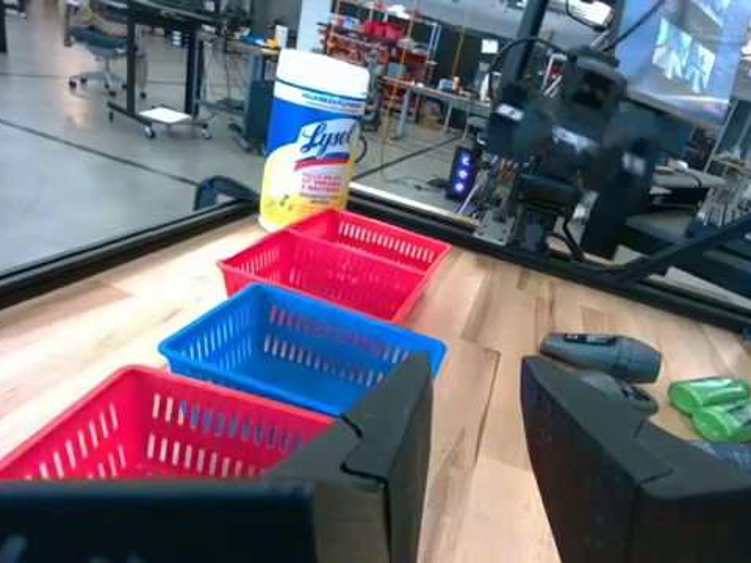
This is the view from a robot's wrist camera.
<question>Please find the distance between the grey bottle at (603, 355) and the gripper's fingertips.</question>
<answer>around 17.0 inches</answer>
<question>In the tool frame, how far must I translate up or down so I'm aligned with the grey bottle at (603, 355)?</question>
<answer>7.2 inches down</answer>
